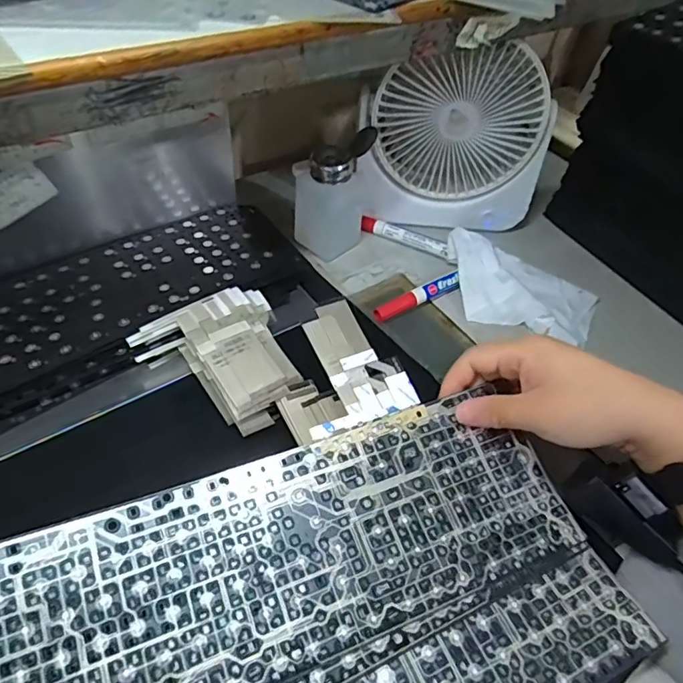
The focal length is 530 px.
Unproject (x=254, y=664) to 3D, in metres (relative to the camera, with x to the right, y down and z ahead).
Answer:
(-0.047, 0.176, 0.291)

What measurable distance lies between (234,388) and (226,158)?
0.841ft

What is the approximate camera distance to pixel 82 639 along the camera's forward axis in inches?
11.17

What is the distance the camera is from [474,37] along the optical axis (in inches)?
15.06

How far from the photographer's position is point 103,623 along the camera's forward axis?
0.29 metres

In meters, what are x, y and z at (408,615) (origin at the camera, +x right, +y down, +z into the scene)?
(0.039, 0.161, 0.314)

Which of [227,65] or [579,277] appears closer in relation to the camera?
[227,65]

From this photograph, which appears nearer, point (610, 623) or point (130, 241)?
point (610, 623)

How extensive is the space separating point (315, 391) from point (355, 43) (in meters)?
0.24

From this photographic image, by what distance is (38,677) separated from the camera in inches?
10.74

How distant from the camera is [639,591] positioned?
0.34 meters

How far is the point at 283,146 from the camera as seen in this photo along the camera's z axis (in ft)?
2.35

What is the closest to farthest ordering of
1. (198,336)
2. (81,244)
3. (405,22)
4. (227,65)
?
1. (227,65)
2. (405,22)
3. (198,336)
4. (81,244)

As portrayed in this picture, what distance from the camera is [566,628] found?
0.32 metres

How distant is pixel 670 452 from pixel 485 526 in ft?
0.40

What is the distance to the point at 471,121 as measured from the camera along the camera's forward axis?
514 mm

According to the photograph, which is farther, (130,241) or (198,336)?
(130,241)

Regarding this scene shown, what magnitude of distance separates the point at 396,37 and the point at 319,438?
10.63 inches

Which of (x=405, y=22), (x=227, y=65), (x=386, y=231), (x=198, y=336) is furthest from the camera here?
(x=386, y=231)

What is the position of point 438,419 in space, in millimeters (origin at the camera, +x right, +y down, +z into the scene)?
(69, 55, 379)

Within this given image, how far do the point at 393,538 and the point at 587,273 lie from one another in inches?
15.67

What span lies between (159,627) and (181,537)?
47 mm

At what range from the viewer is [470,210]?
1.923 feet
